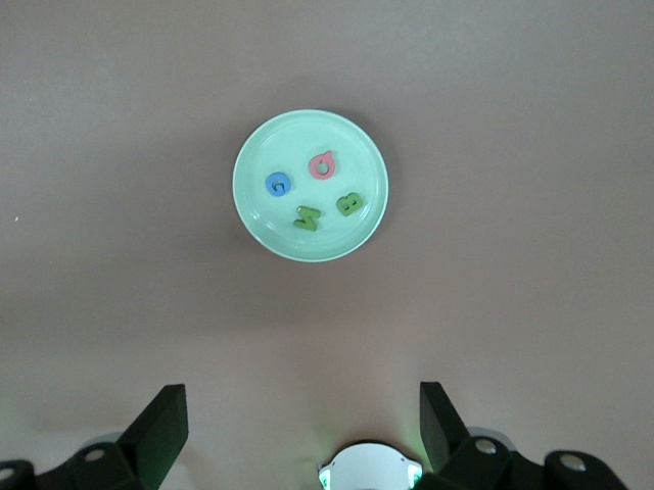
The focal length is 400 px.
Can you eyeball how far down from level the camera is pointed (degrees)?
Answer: roughly 67°
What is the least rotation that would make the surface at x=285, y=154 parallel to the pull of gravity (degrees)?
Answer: roughly 89°
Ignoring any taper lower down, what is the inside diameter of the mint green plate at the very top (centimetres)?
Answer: roughly 19 cm
